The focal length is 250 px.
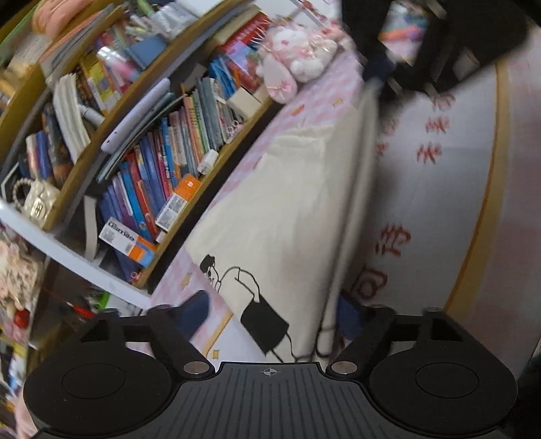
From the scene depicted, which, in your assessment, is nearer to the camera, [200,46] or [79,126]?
[79,126]

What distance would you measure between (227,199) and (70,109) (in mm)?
411

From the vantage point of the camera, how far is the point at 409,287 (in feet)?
0.45

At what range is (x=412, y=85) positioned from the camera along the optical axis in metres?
0.11

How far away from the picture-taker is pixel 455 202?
0.452 ft

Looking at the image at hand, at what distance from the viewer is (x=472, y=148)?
14.1 centimetres

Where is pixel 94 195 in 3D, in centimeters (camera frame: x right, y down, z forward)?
(-44.7, -9.5, 52.0)

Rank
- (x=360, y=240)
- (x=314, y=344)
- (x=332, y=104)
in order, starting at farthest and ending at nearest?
(x=332, y=104)
(x=360, y=240)
(x=314, y=344)

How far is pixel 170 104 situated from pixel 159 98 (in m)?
0.04

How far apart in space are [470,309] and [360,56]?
0.553 ft

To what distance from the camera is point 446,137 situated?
165 mm

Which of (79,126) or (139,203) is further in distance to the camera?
(139,203)

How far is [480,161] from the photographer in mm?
131

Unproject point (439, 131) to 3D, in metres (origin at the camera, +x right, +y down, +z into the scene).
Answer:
(0.148, -0.090, 0.175)

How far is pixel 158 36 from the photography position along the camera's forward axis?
0.41 metres

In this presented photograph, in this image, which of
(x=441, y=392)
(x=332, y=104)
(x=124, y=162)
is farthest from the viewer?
(x=124, y=162)

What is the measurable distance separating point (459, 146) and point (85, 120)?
2.269 feet

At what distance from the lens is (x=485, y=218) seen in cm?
11.5

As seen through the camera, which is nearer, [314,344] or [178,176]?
[314,344]

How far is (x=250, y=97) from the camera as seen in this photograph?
1.885 feet

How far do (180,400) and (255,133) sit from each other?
2.040 feet

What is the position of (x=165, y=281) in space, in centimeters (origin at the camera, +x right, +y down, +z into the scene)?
(-23.6, 10.7, 52.1)

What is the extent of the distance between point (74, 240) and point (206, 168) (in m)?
0.43
